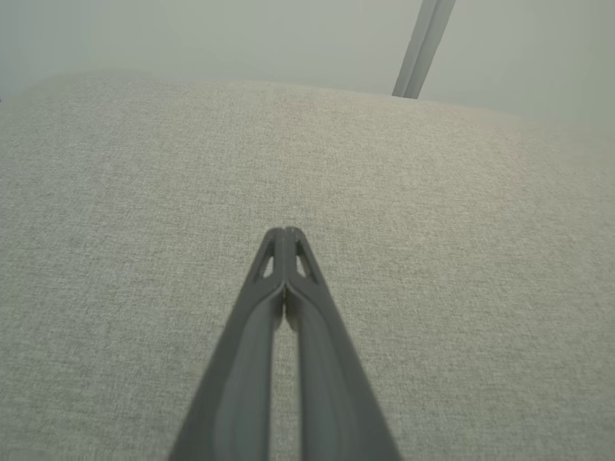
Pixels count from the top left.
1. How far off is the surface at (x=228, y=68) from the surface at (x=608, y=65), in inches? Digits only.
36.4
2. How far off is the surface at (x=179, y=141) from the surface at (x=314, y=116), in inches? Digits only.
5.5
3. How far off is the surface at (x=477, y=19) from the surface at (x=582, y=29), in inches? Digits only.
10.3
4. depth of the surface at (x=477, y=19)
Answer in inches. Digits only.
26.2
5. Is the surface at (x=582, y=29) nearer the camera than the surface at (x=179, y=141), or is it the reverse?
surface at (x=179, y=141)
